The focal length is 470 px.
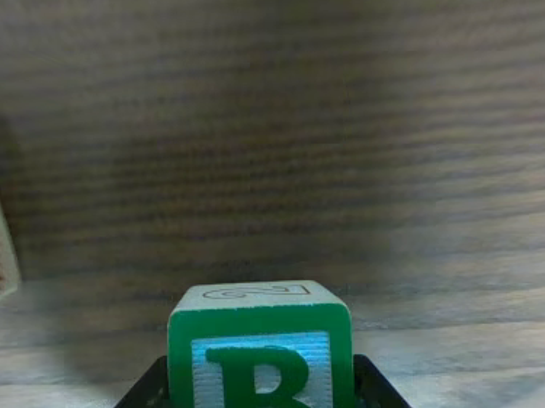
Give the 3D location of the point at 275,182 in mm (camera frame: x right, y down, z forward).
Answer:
(0, -5, 113)

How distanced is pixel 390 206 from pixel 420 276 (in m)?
0.019

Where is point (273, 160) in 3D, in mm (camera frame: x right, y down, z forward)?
(0, -10, 112)

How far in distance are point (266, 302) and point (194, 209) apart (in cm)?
4.0

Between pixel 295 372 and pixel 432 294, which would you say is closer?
pixel 295 372

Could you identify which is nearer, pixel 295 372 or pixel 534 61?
pixel 295 372

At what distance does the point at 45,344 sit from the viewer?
11.0cm

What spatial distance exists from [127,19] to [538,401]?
0.138 meters

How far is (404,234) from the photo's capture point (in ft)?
0.380

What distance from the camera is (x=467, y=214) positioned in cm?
11.7

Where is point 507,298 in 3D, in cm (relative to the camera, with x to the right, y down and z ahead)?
(5.8, 2.4, 11.9)

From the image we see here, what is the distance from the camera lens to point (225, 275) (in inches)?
4.45

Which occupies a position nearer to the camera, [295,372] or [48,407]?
[295,372]

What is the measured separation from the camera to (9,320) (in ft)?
0.359

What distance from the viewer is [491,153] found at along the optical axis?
0.116 meters

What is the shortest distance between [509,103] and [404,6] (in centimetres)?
3.4

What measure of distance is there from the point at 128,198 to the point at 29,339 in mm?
42

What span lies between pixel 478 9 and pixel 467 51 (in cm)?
1.0

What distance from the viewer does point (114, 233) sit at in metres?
0.110

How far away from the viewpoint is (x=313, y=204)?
114 mm

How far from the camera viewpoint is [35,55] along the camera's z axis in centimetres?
10.7
